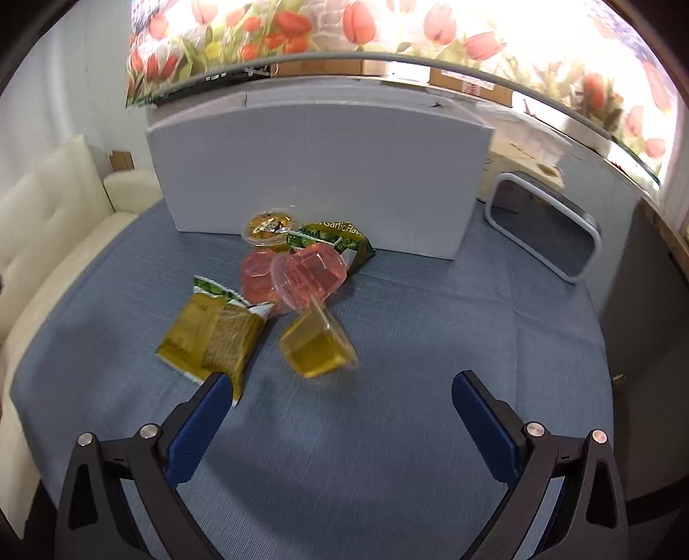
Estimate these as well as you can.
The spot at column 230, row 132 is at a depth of 0.157 meters.
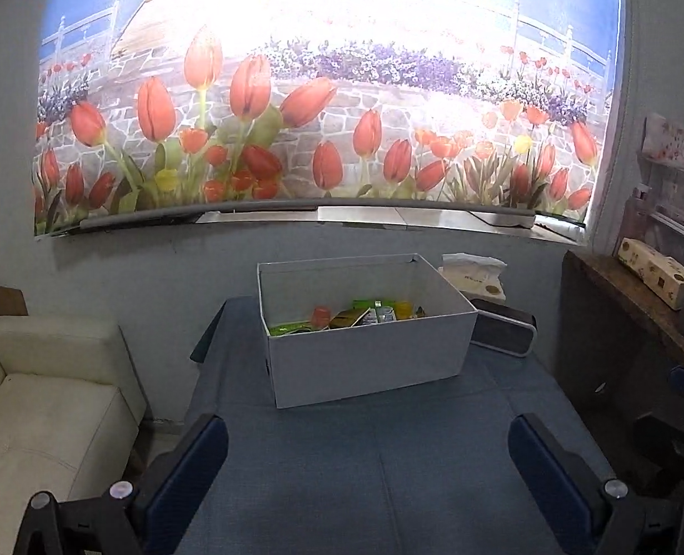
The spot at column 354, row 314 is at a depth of 0.575 meters.
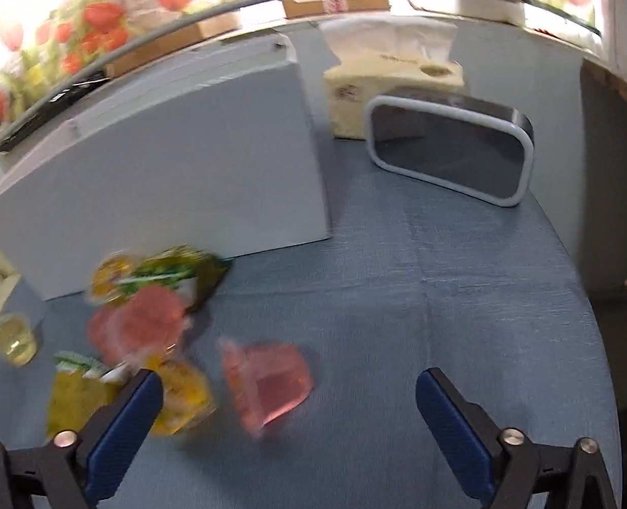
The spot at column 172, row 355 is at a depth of 0.151 meters.
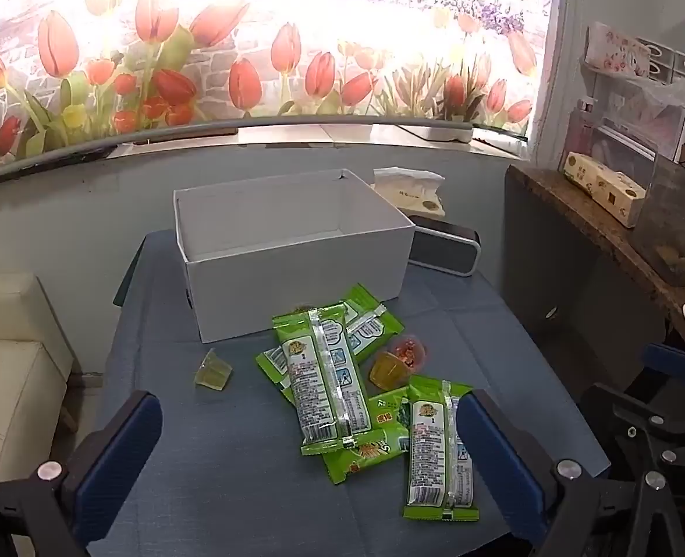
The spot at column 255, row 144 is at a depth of 0.663 meters.
